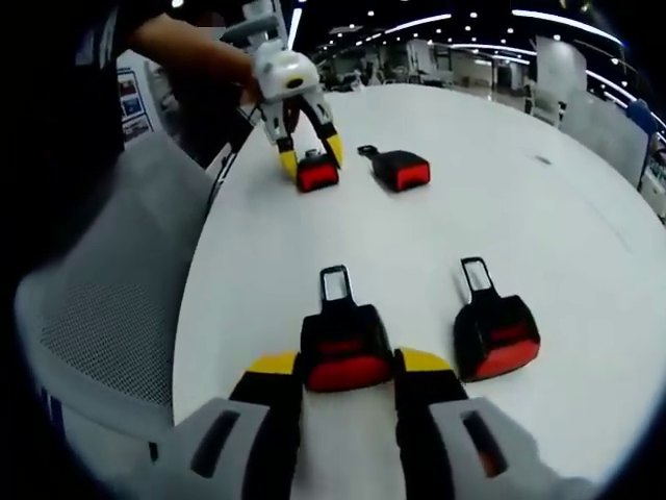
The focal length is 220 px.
camera range to the surface at x=390, y=226 (centimeters) ... 19.9
distance from camera to the surface at x=374, y=422 (centimeters) ... 9.5
depth to the surface at x=333, y=110 (centimeters) ... 67.0
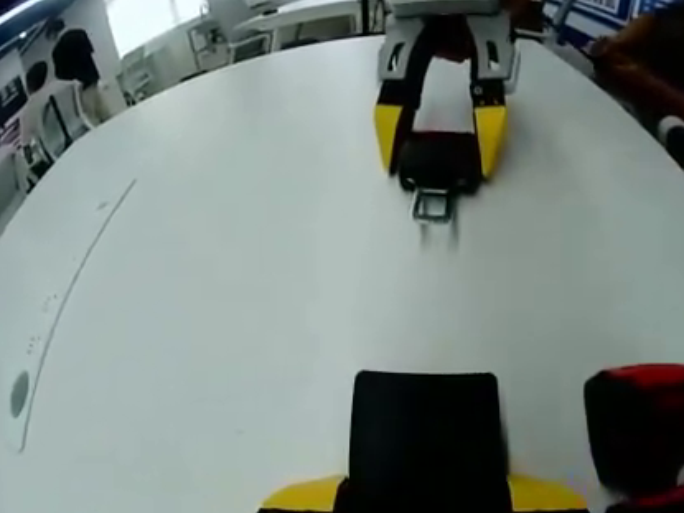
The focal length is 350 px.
camera range to the surface at x=193, y=141 (centimeters) ... 37.6
distance from camera to the surface at x=454, y=310 (centimeters) ... 15.9
depth to the surface at x=391, y=353 (centimeters) ... 15.1
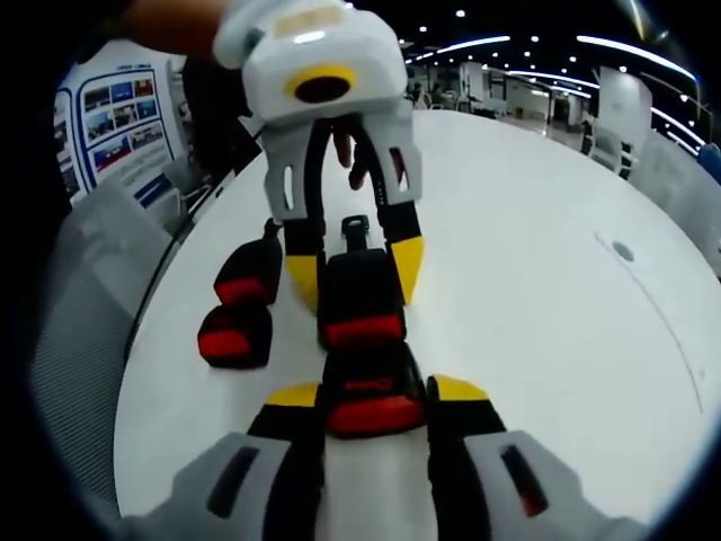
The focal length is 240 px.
camera range to the surface at x=433, y=97 (centimeters) ... 383.5
distance from camera to the surface at x=294, y=404 (centimeters) ... 8.0
depth to the surface at x=489, y=211 (centimeters) ... 24.7
